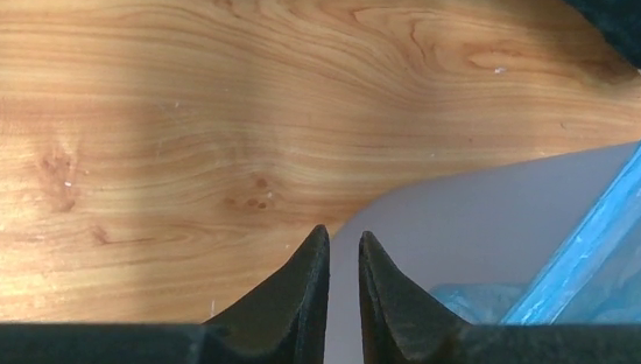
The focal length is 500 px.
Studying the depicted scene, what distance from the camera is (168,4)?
243 mm

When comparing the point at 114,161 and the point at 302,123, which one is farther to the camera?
the point at 302,123

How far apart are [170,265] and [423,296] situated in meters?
0.173

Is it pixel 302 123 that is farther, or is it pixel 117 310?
pixel 302 123

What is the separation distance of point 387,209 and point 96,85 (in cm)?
16.3

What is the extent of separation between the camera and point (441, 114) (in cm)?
30.7

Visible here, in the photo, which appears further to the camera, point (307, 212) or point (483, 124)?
point (483, 124)

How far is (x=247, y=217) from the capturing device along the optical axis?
0.257 meters

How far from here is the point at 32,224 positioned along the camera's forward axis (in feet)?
0.715

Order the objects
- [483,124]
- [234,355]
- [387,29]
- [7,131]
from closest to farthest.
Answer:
[234,355] → [7,131] → [387,29] → [483,124]

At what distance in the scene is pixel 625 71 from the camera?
382 millimetres

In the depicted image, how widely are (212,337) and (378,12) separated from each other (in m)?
0.278

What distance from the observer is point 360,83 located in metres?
0.285

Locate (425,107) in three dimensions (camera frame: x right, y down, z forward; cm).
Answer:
(6.4, -4.5, 30.3)

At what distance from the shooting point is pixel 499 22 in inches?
12.96

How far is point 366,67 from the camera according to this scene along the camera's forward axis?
0.940ft

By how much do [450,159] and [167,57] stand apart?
0.569 ft

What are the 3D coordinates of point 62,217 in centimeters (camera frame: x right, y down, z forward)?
(-11.2, 1.5, 22.3)

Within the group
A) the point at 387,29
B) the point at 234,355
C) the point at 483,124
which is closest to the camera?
the point at 234,355

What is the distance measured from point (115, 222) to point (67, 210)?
0.021 meters

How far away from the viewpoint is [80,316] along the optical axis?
0.225m

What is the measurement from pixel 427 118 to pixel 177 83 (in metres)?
0.146

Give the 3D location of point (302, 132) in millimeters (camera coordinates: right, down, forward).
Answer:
(-9, -26, 270)
